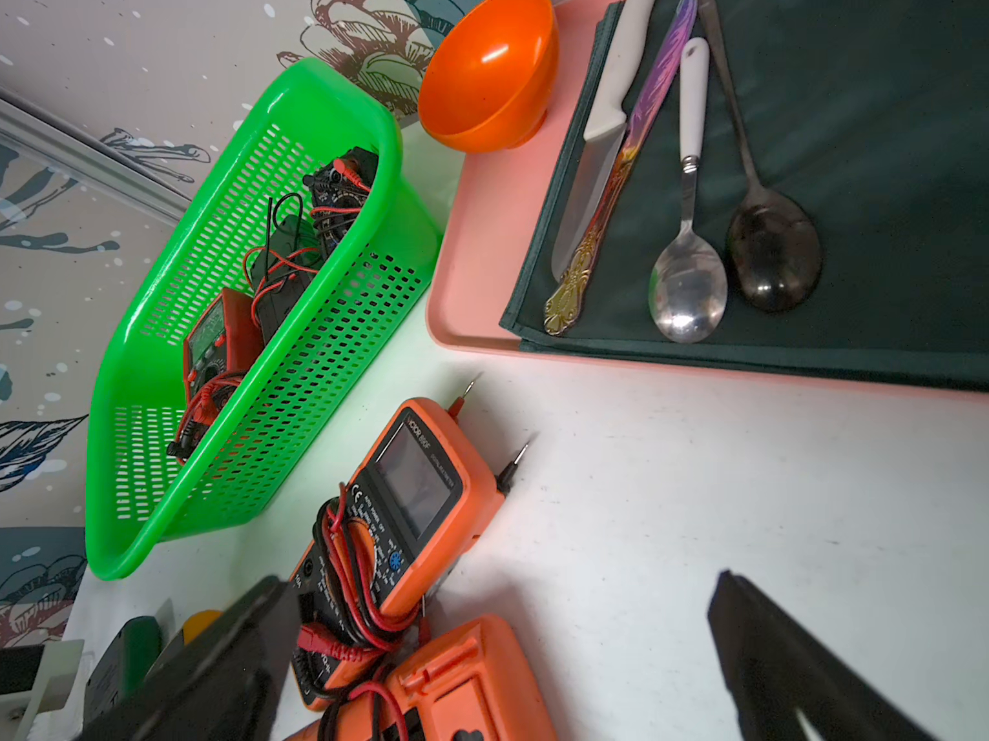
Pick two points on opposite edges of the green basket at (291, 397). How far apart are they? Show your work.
Physical span ≈ 36.8 cm
Opposite edges: (88, 559), (393, 122)
Span in pixels = √((393 - 88)² + (559 - 122)²) = 533 px
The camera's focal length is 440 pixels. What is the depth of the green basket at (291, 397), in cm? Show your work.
Depth = focal length × physical span / span in pixels = 440 × 36.8 / 533 = 30.4 cm
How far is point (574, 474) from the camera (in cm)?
24.1
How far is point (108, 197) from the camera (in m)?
0.651
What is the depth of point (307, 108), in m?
0.398
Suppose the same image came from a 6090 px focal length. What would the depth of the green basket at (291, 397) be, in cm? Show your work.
Depth = focal length × physical span / span in pixels = 6090 × 36.8 / 533 = 420.5 cm
